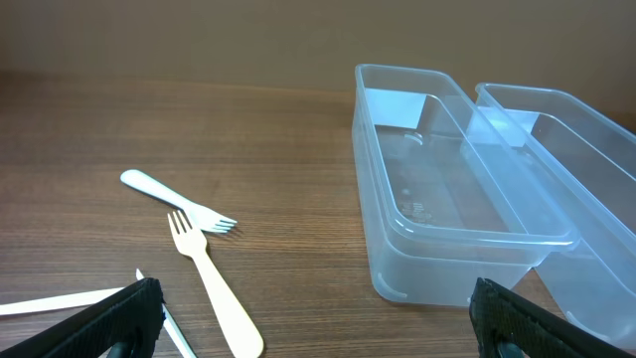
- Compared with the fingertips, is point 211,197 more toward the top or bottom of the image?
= Top.
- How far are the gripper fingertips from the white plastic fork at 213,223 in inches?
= 9.7
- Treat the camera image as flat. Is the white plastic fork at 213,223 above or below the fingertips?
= Above.
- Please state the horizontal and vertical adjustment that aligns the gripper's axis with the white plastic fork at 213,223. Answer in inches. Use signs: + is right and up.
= -4.1, -4.2
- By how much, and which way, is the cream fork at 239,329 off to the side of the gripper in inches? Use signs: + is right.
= -2.3
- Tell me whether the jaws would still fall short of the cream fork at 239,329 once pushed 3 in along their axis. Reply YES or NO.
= YES.
